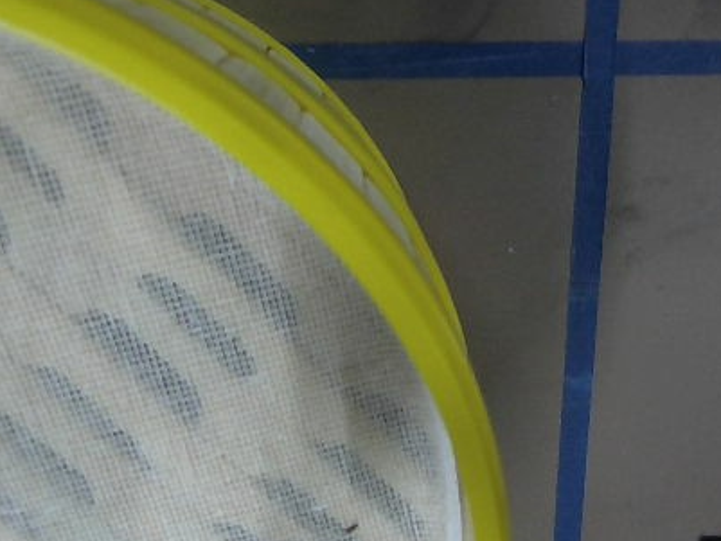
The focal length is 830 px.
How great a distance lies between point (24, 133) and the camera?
0.507 feet

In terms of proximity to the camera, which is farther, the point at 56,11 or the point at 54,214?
the point at 54,214

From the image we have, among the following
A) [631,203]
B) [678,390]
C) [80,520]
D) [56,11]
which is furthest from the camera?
[678,390]

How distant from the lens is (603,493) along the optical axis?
11.13 inches

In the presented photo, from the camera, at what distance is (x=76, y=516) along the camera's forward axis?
0.18m

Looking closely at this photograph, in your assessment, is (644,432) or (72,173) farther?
(644,432)

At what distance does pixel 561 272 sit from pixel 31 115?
0.530 ft

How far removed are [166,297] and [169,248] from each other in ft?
0.03

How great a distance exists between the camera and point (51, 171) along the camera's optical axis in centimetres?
15.8

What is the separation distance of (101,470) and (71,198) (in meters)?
0.06

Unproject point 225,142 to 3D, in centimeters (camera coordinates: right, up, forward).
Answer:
(-2.1, 2.0, 13.0)

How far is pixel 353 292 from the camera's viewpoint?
160 mm

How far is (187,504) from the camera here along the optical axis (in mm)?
180

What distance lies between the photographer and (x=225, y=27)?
18.4 cm

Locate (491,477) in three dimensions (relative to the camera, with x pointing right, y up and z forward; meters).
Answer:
(0.024, -0.039, 0.154)

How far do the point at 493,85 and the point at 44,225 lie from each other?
13.1 cm

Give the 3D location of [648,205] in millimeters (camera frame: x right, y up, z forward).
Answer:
(89, 20, 251)

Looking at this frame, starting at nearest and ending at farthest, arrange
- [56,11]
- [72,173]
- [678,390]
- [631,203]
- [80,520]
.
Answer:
[56,11], [72,173], [80,520], [631,203], [678,390]

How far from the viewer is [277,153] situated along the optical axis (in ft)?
0.43

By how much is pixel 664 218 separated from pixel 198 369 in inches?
6.13

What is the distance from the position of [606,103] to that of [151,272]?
0.476 feet

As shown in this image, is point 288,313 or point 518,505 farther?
point 518,505

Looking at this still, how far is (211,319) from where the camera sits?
166 millimetres
